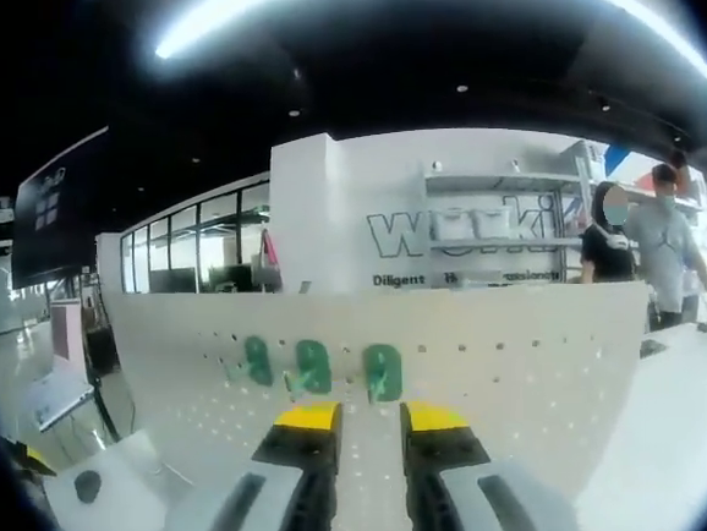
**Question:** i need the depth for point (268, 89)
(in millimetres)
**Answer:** Somewhere near 1858 millimetres.

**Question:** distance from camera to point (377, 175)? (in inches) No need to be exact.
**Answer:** I'd estimate 105 inches.

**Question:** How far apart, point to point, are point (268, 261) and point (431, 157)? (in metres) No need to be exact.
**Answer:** Somewhere around 2.05 metres.

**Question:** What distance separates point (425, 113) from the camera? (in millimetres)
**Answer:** Roughly 2262 millimetres from the viewpoint.

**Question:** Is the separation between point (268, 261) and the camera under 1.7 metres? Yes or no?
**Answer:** No.

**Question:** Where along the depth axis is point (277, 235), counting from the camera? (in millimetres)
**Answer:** 2758 millimetres, roughly.

